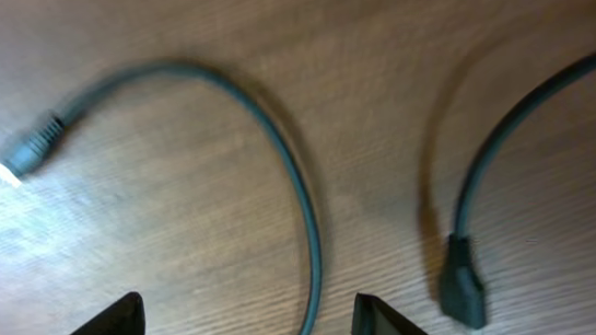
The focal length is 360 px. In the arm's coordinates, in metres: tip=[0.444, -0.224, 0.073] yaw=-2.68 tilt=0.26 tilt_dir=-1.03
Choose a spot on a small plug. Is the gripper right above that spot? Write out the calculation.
Small plug: at (462, 290)
Going straight down, the gripper lands at: (257, 227)
Offset right in the picture ≈ 0.097 m
Offset up in the picture ≈ -0.026 m
Picture right, in the arm's axes = (cos(yaw), sin(yaw)) = (cos(-2.68), sin(-2.68)) = (-0.895, -0.445)
Picture up, in the arm's axes = (-sin(yaw), cos(yaw)) = (0.445, -0.895)
Move = offset right × picture right + offset up × picture up = 0.097 × (-0.895, -0.445) + (-0.026) × (0.445, -0.895) = (-0.098, -0.020) m
Target = tip + move = (0.444, -0.224) + (-0.098, -0.020) = (0.346, -0.244) m
Distance to move = √((-0.098)² + (-0.020)²) = 0.100 m
Lined up (within 0.02 m)? 0.100 ≥ 0.02, so no
